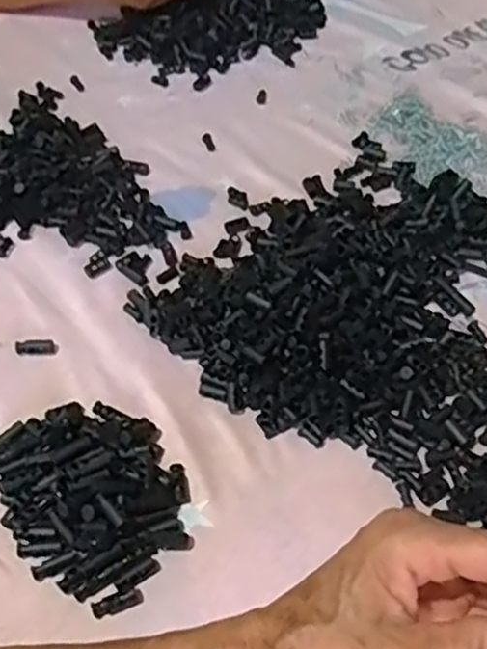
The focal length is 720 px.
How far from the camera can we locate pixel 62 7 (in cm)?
79.3

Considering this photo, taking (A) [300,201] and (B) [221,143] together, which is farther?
(B) [221,143]

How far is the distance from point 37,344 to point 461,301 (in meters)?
0.30

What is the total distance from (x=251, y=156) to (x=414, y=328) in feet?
0.76

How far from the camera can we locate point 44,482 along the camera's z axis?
0.40m

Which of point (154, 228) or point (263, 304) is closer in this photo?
point (263, 304)

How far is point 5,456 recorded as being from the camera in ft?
1.39

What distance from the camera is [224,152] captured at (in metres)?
0.64

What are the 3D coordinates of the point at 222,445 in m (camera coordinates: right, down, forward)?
(-0.013, 0.075, 0.437)

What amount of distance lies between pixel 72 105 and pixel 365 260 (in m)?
0.34

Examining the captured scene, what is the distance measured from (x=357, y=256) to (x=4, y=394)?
0.26 meters

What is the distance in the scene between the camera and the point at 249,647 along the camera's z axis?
268 mm

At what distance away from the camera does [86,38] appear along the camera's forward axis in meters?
0.77

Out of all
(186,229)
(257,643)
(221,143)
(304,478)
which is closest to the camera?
(257,643)

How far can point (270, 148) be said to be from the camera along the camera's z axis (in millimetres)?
639

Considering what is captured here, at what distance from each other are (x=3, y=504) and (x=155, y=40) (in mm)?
519

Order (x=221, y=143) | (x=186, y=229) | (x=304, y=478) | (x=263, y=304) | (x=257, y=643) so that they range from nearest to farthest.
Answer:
(x=257, y=643)
(x=304, y=478)
(x=263, y=304)
(x=186, y=229)
(x=221, y=143)

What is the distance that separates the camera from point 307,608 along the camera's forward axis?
263mm

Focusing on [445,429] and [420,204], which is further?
[420,204]

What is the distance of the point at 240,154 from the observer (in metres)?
0.64

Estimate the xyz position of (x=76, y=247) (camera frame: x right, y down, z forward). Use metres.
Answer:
(-0.125, -0.055, 0.552)

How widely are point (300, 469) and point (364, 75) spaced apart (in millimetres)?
451

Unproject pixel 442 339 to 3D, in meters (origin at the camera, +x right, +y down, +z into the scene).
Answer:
(0.134, 0.012, 0.480)
